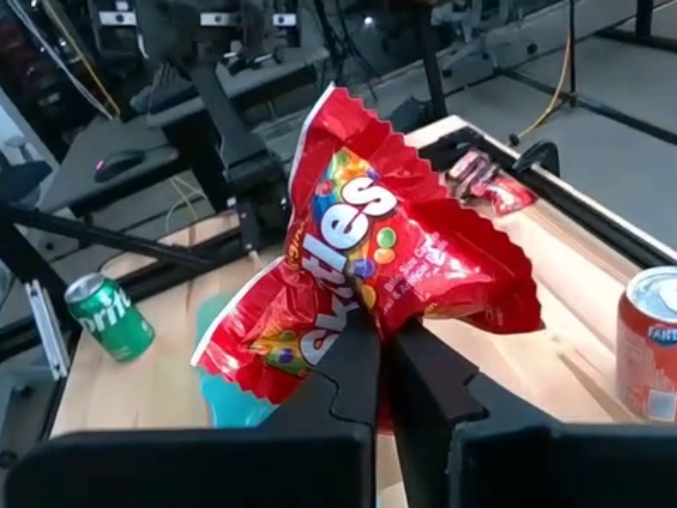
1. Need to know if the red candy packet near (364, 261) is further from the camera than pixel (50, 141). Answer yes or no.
No.
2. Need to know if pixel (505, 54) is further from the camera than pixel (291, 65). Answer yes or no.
Yes.
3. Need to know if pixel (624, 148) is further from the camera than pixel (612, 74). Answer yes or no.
No.
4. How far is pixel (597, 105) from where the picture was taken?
Approx. 2.40 m.
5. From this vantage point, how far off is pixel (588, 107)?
Approx. 2.44 m.
